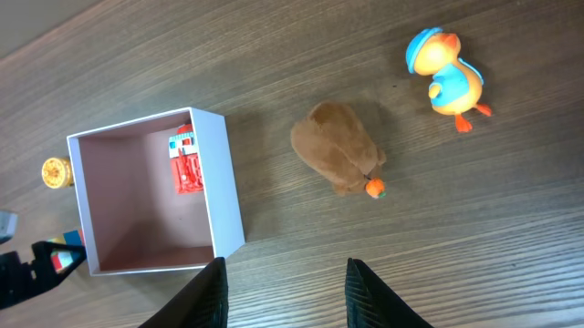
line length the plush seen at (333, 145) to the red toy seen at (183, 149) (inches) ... 7.5
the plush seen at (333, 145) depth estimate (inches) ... 12.4
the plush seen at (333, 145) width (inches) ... 2.8
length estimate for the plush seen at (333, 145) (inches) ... 4.0
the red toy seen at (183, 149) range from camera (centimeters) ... 37.6
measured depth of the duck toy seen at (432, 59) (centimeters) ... 32.8
